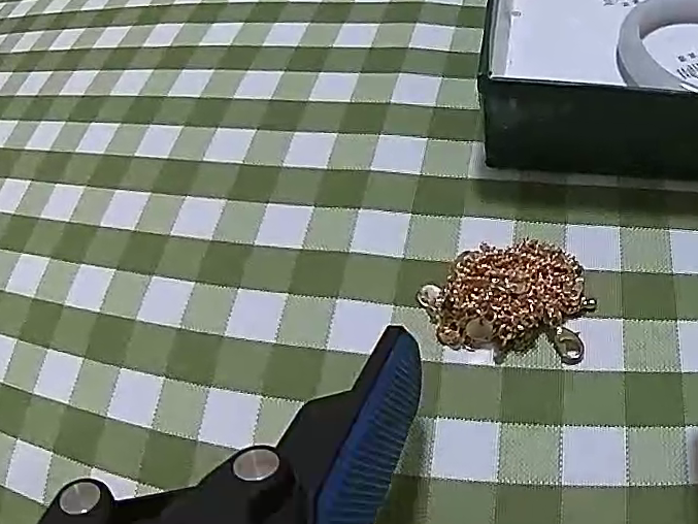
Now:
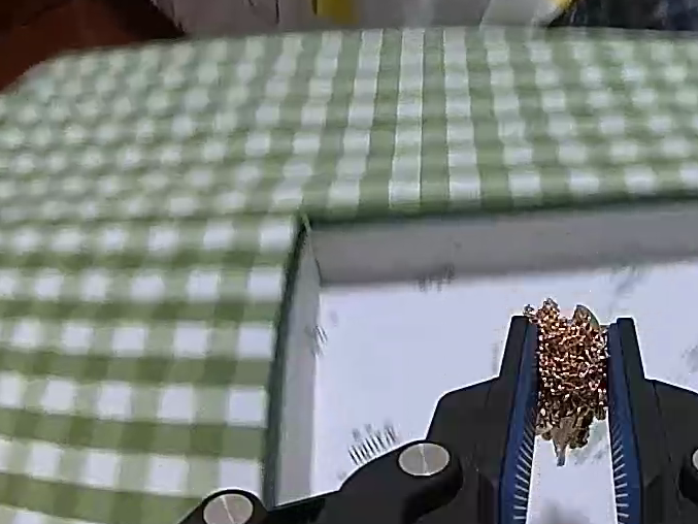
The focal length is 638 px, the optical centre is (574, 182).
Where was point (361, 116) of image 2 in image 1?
out of view
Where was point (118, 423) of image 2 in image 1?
out of view
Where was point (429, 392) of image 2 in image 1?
out of view
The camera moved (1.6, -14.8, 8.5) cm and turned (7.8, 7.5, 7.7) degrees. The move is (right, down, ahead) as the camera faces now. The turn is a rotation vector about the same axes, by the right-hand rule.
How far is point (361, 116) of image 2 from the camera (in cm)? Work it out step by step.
Same point in image 1: out of view, so can't triangulate
Depth by eye ≈ 35.0 cm
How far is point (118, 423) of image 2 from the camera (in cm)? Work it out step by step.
Same point in image 1: out of view, so can't triangulate
Depth by eye ≈ 17.4 cm
